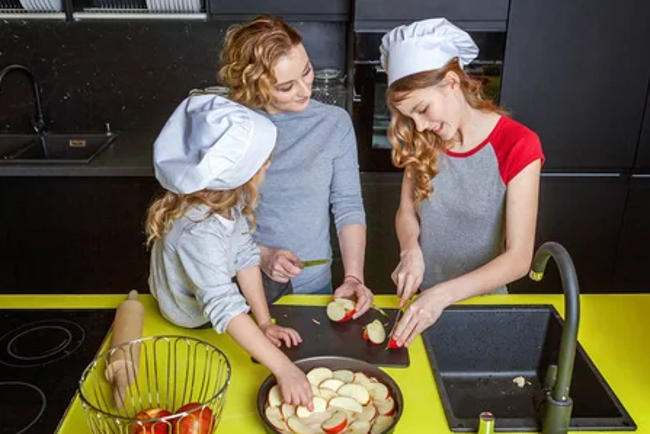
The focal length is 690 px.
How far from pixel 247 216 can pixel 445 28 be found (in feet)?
1.96

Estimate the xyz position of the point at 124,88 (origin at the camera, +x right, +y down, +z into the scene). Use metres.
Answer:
(-0.85, -0.55, 2.95)

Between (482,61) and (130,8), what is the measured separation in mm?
1433

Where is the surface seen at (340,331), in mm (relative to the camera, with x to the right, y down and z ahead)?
(33, 236, 1418)

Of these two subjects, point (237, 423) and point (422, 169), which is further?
point (422, 169)

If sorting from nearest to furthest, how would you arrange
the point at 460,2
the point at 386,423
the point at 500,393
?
the point at 386,423 < the point at 500,393 < the point at 460,2

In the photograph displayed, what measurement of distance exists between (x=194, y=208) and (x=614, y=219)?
2.02 m

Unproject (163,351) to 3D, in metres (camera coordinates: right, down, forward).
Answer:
(-0.32, 0.26, 1.35)

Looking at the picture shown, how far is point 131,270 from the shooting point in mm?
2763

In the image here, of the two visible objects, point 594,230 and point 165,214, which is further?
point 594,230

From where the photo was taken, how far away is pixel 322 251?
5.96ft

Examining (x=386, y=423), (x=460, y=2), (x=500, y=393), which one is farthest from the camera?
(x=460, y=2)

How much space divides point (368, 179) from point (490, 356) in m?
1.28

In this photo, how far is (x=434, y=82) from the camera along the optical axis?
4.88 feet

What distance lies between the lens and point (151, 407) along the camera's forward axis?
120 cm

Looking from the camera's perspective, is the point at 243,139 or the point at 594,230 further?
the point at 594,230

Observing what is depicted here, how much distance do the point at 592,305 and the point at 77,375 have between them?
1.11 m

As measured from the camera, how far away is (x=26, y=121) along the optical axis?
9.84 ft

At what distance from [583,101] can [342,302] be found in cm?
159

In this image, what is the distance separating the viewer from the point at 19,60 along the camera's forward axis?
291 cm

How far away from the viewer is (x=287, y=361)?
1182 mm

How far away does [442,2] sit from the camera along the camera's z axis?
2.49 metres

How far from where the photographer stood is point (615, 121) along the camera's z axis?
103 inches
